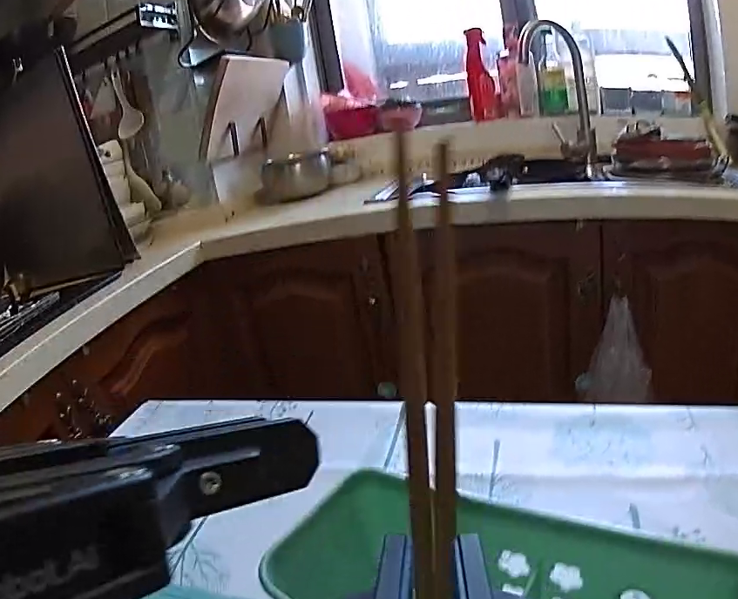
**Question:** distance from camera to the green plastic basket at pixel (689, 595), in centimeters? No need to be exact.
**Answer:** approximately 10 cm

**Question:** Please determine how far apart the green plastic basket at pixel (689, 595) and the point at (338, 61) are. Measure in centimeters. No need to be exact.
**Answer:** approximately 146 cm

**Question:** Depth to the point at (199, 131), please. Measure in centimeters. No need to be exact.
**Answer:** approximately 103 cm

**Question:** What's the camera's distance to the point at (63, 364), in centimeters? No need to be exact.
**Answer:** approximately 61 cm

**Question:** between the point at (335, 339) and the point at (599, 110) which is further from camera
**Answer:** the point at (599, 110)

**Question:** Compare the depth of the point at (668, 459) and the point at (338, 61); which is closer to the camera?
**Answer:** the point at (668, 459)

